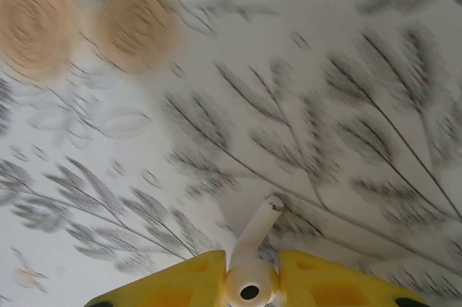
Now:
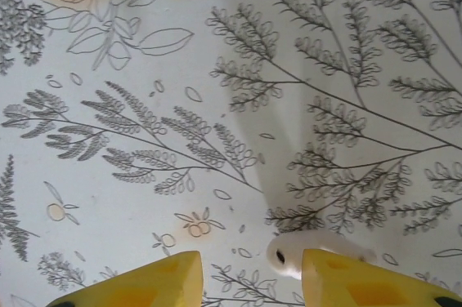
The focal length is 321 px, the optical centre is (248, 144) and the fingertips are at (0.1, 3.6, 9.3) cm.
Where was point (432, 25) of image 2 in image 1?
[396, 127]
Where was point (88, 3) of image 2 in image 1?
[50, 81]
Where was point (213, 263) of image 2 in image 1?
out of view
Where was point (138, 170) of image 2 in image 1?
[101, 247]
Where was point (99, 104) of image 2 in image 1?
[62, 179]
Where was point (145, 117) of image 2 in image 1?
[106, 197]
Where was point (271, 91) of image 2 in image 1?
[229, 184]
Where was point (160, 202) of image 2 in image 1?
[122, 280]
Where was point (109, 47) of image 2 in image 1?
[70, 126]
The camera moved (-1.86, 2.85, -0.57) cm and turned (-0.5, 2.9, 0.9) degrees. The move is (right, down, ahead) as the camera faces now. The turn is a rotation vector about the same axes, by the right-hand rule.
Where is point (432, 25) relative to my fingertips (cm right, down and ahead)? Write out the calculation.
In image 1: (396, 127)
Lens distortion: small
Corrected for the turn = (396, 127) rotated by (0.5, -2.9, -0.9) degrees = (377, 122)
Parallax in y = 122 − 25 = 97 px
Pixels from centre = 122 − 144 = -22 px
Depth = (focal length × move down − pixels from centre × move ahead) / parallax = (321 × 2.85 − (-22) × (-0.57)) / 97 = (914.85 − 12.54) / 97 = 902.31 / 97 = 9.3 cm
Right of the camera = (x − centre x) × depth / focal length = (432 − 248) × 9.3 / 321 = 5.3 cm
Down from the camera = (y − centre y) × depth / focal length = (25 − 144) × 9.3 / 321 = -3.4 cm
Offset = (right, down, depth) − fingertips = (5.3, -3.4, 9.3) − (0.1, 3.6, 9.3) = (5.2, -7.0, 0.0) cm
Between the fingers? no
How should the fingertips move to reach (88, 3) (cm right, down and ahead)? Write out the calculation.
In image 1: (50, 81)
Lens distortion: small
Corrected for the turn = (50, 81) rotated by (0.5, -2.9, -0.9) degrees = (25, 79)
Parallax in y = 79 − 3 = 76 px
Pixels from centre = 79 − 144 = -65 px
Depth = (focal length × move down − pixels from centre × move ahead) / parallax = (321 × 2.85 − (-65) × (-0.57)) / 76 = (914.85 − 37.05) / 76 = 877.8 / 76 = 11.5 cm
Right of the camera ≈ -5.8 cm
Down from the camera ≈ -5.2 cm
Offset = (right, down, depth) − fingertips = (-5.8, -5.2, 11.5) − (0.1, 3.6, 9.3) = (-5.9, -8.8, 2.2) cm
Between the fingers? no
